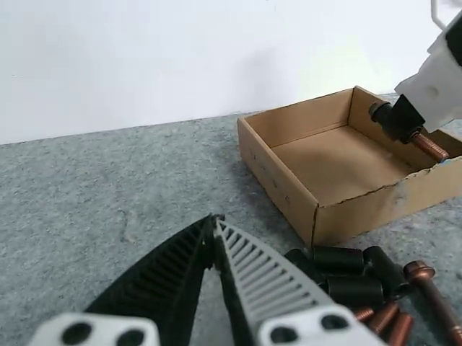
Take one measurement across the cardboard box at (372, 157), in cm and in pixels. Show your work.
True span ≈ 16.8 cm
Endpoints: (264, 187), (451, 136)
Span in pixels = √((451 − 264)² + (187 − 136)²) = 194 px
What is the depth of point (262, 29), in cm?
40.9
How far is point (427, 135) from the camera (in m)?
0.296
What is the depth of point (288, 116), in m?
0.362
